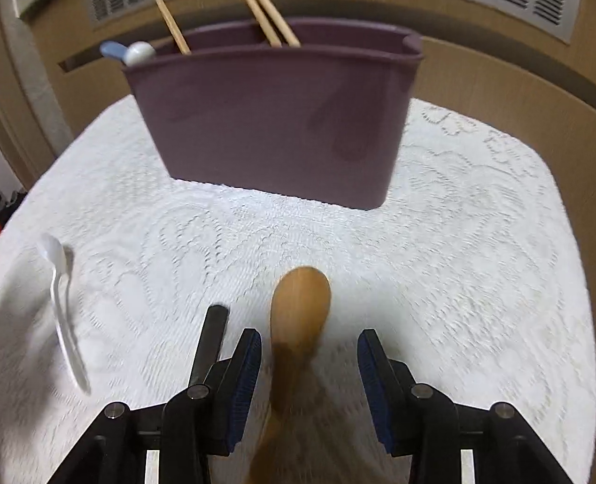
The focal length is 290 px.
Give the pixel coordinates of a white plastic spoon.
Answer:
(59, 298)

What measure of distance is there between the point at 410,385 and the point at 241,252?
121 mm

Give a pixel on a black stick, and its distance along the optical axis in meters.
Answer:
(212, 336), 0.136 meters

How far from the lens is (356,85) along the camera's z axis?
0.119 meters

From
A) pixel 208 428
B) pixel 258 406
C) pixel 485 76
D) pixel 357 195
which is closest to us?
pixel 208 428

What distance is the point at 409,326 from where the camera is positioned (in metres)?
0.135

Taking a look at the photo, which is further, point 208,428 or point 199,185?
point 199,185

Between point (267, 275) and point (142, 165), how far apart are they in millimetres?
173

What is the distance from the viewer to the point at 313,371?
0.125 meters

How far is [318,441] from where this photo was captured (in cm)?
10.5

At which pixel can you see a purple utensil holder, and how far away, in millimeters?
(273, 115), 146 millimeters

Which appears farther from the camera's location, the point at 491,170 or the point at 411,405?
the point at 491,170

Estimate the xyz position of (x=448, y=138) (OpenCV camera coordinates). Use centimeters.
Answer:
(13.6, -9.7, 22.8)

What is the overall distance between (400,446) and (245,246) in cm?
13.6

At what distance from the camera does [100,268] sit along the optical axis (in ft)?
0.550

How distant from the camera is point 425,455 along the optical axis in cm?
4.8

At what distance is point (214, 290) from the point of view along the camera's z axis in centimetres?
15.4

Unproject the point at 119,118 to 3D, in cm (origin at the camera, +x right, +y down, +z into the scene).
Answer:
(-24.3, -17.1, 31.2)

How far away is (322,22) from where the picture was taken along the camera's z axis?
0.510 feet

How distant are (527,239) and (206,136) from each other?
23.4cm

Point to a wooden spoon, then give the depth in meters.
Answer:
[298,318], 0.134 meters
